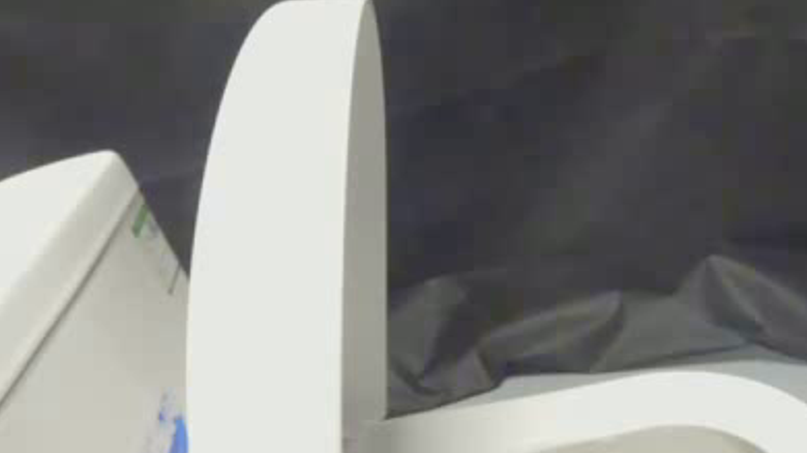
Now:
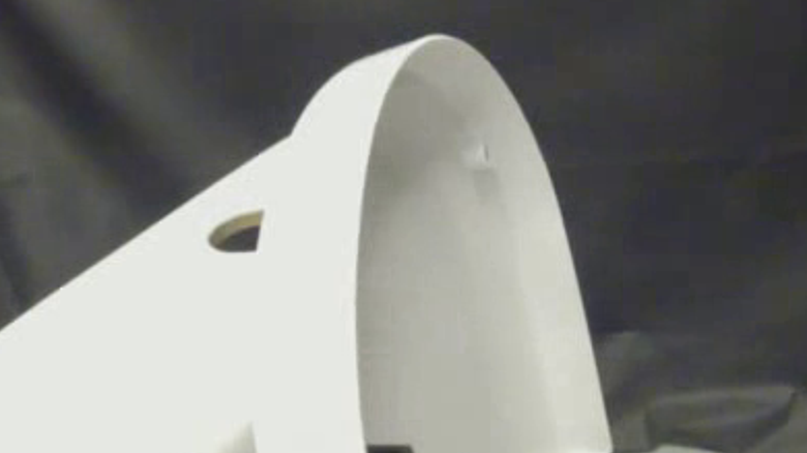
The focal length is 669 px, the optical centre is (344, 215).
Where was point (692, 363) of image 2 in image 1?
[507, 293]
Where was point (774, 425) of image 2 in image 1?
[611, 334]
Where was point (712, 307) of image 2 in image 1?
[502, 239]
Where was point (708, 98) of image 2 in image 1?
[423, 45]
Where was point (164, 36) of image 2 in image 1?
out of view
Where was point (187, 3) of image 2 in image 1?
out of view
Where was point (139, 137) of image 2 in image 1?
out of view
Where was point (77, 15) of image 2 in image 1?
out of view
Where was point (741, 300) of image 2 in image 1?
[530, 227]
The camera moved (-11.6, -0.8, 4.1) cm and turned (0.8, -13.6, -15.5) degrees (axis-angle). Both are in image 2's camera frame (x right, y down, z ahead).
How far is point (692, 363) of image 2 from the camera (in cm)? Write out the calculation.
In image 1: (507, 293)
Lens distortion: too large to triangulate
Depth by eye ~ 104.2 cm
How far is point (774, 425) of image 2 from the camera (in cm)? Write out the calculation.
In image 1: (611, 334)
Lens distortion: too large to triangulate
Depth by eye ~ 100.8 cm
